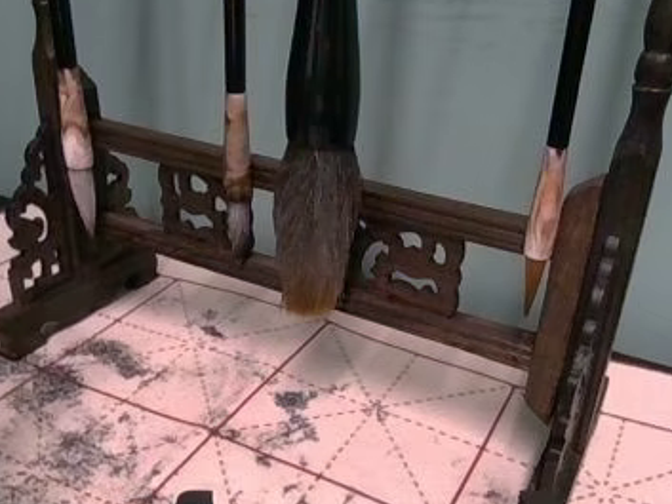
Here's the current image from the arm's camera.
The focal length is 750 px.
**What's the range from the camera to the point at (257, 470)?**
The point at (257, 470) sits about 0.296 m away.

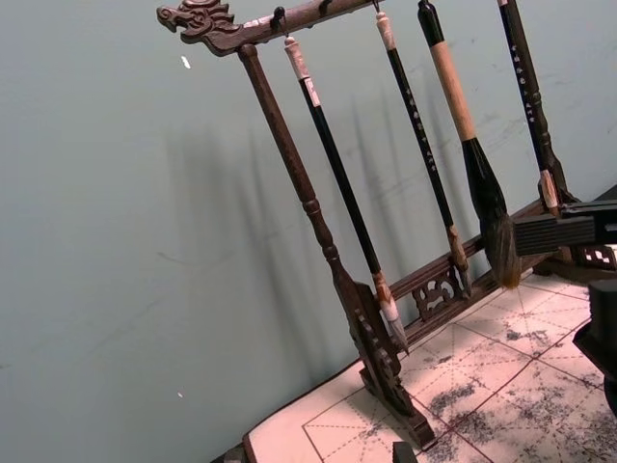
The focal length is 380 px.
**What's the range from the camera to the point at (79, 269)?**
The point at (79, 269) sits about 0.338 m away.

